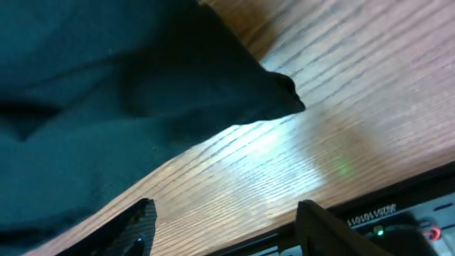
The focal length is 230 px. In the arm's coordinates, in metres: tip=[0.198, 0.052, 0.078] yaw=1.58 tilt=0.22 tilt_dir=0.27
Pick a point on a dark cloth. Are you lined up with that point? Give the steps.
Dark cloth: pixel (131, 77)
Where the gripper would land: (219, 108)
Gap right in the image ≈ -0.056 m
Gap up in the image ≈ 0.022 m
Image right, in the arm's axes = (cos(yaw), sin(yaw)) = (cos(1.58), sin(1.58)) = (-0.009, 1.000)
Image up, in the arm's axes = (-sin(yaw), cos(yaw)) = (-1.000, -0.009)
Move = gap right × image right + gap up × image up = -0.056 × (-0.009, 1.000) + 0.022 × (-1.000, -0.009) = (-0.021, -0.056) m
Target = tip + move = (0.198, 0.052) + (-0.021, -0.056) = (0.177, -0.004) m
Length of the move = √((-0.021)² + (-0.056)²) = 0.060 m
Lined up (within 0.02 m)? 0.060 ≥ 0.02, so no
